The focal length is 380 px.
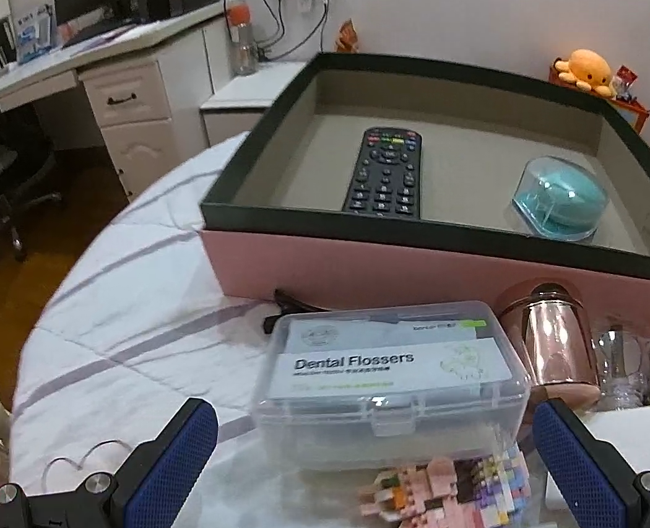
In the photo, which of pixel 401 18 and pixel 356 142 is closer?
pixel 356 142

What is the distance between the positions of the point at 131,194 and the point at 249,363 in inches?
49.14

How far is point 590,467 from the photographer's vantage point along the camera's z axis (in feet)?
0.201

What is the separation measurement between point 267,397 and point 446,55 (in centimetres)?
135.0

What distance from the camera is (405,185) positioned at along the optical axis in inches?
8.90

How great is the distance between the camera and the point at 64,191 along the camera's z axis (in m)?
1.646

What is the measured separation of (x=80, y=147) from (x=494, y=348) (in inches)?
92.78

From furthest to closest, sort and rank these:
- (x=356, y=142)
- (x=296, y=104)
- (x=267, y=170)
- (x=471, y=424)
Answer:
(x=356, y=142)
(x=296, y=104)
(x=267, y=170)
(x=471, y=424)

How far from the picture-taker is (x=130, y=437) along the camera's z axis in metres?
0.145

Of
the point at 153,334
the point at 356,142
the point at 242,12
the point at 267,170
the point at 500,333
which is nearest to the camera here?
the point at 500,333

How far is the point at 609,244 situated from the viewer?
210mm

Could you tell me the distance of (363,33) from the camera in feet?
3.790

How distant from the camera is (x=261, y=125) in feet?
0.721

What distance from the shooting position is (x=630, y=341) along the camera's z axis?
0.149m

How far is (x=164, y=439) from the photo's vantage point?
0.271 ft

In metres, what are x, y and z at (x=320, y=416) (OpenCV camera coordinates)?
(-0.002, 0.047, 0.111)

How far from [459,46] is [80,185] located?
183.0 centimetres

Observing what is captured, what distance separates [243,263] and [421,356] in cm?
9.7

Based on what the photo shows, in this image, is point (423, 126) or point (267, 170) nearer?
point (267, 170)

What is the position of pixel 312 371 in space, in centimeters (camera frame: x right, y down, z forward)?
(-0.5, 3.5, 12.2)

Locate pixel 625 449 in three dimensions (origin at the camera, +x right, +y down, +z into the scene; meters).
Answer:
(0.112, 0.069, 0.098)

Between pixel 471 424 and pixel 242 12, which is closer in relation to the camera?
pixel 471 424

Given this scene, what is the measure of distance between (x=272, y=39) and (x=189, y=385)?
54.89 inches
